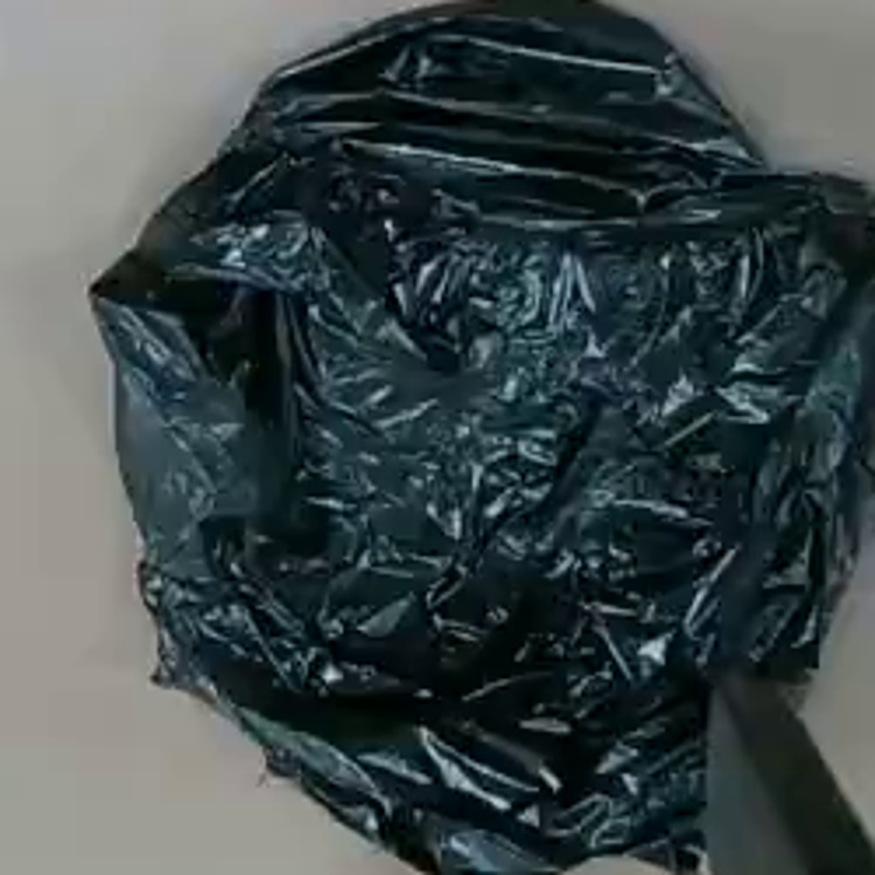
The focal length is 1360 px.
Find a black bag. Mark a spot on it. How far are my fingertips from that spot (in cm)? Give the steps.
Where the fingertips would meet: at (319, 701), depth: about 15.6 cm
Black bag: at (509, 453), depth: about 59.9 cm
Ahead = object depth - fingertip depth = 59.9 - 15.6 = 44.3 cm
Right of the fingertips: about 6.0 cm
Down from the fingertips: about 3.4 cm
Total distance = sqrt(ahead^2 + right^2 + down^2) = sqrt(44.3^2 + 6.0^2 + 3.4^2) = 44.8 cm
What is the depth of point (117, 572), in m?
0.630
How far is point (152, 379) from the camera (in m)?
0.558
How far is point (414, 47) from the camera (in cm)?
54.4
